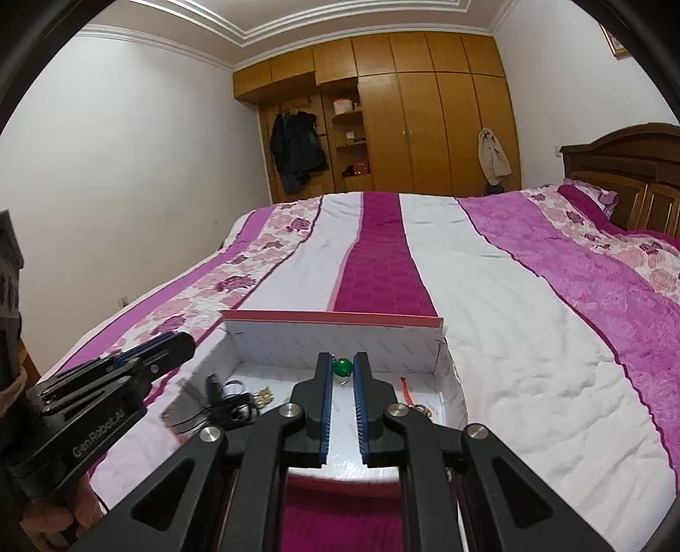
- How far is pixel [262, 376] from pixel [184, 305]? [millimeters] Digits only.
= 365
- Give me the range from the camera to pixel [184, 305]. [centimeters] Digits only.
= 54.4
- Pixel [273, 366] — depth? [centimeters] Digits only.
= 33.1
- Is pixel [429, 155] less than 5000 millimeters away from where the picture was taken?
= Yes.
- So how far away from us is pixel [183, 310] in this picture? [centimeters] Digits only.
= 51.6
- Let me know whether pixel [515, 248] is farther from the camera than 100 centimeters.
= No.
